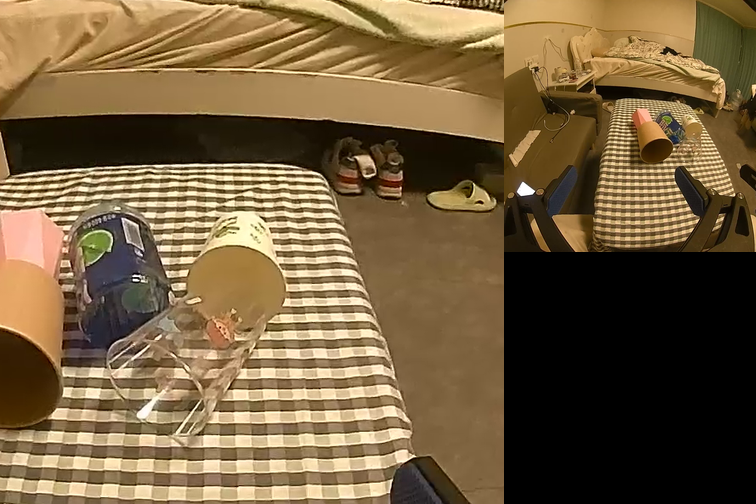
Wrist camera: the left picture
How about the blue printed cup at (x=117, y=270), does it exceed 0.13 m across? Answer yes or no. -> No
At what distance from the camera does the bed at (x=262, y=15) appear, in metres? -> About 1.232 m
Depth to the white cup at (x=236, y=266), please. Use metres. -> About 0.366 m
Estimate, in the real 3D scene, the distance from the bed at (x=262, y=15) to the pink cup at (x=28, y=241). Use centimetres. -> About 115.0 cm
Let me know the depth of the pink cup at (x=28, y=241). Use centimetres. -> About 40.5 cm
